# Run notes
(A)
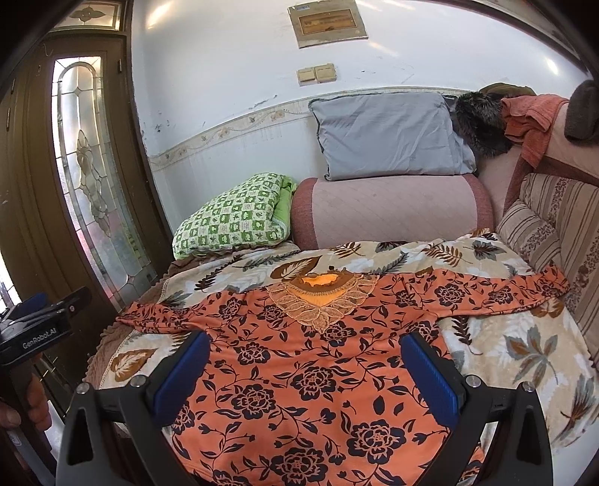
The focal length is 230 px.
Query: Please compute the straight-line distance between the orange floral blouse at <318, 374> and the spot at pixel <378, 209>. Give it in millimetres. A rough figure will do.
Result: A string stretched from the orange floral blouse at <318, 374> to the spot at pixel <378, 209> would measure 608 millimeters.
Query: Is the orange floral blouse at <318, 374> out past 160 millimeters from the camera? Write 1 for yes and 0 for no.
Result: 1
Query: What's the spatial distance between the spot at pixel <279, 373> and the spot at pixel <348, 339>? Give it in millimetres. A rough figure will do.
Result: The distance separating the spot at pixel <279, 373> and the spot at pixel <348, 339> is roughly 146 millimeters.
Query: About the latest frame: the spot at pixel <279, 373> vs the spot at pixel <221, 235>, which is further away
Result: Of the spot at pixel <279, 373> and the spot at pixel <221, 235>, the one with the larger depth is the spot at pixel <221, 235>.
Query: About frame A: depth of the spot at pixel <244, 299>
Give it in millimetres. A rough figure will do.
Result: Looking through the camera, the spot at pixel <244, 299> is about 603 millimeters away.
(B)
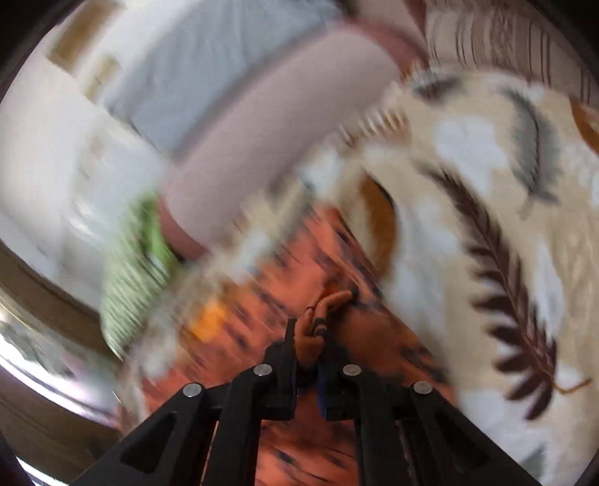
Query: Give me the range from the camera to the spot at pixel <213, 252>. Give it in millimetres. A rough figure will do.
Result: The distance between the lens and the spot at pixel <213, 252> is 534 millimeters.
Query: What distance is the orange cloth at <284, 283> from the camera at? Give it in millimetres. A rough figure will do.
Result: Looking through the camera, the orange cloth at <284, 283> is about 254 millimeters away.
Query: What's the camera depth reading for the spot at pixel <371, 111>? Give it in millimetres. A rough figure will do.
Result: The spot at pixel <371, 111> lies at roughly 367 millimeters from the camera.
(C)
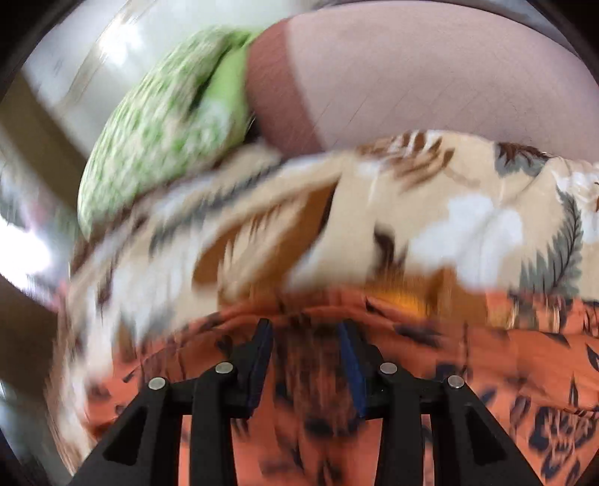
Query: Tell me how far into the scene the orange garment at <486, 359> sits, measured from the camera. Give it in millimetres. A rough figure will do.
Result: The camera depth at the orange garment at <486, 359> is 88 millimeters.
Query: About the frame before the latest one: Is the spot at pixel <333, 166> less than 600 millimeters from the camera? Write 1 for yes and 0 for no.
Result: 1
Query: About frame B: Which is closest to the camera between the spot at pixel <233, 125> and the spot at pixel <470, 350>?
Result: Comparing the spot at pixel <233, 125> with the spot at pixel <470, 350>, the nearer to the camera is the spot at pixel <470, 350>.
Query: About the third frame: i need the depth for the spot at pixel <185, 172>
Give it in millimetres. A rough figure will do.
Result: The image puts the spot at pixel <185, 172> at a depth of 256 millimeters.
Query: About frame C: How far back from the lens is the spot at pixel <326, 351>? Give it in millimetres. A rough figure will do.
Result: The spot at pixel <326, 351> sits 126 millimeters from the camera.
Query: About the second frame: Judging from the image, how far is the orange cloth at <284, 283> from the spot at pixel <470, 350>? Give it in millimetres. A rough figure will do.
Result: The distance from the orange cloth at <284, 283> to the spot at pixel <470, 350> is 195 millimeters.
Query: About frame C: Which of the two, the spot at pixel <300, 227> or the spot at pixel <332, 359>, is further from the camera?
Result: Depth comparison of the spot at pixel <300, 227> and the spot at pixel <332, 359>: the farther is the spot at pixel <300, 227>.
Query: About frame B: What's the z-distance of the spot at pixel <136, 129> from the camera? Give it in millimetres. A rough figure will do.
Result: Relative to the camera, the spot at pixel <136, 129> sits at a depth of 459 millimeters.
